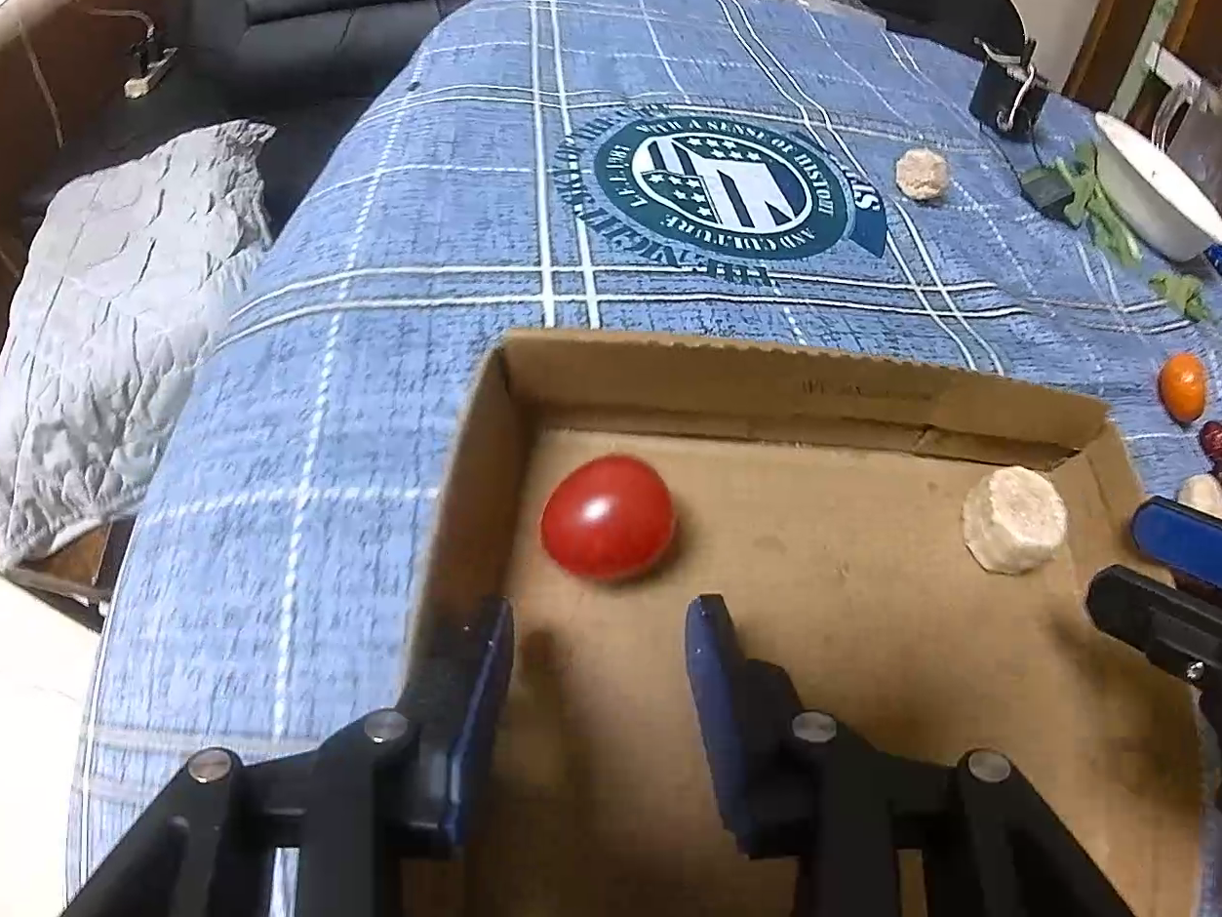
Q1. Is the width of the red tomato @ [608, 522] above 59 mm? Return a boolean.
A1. false

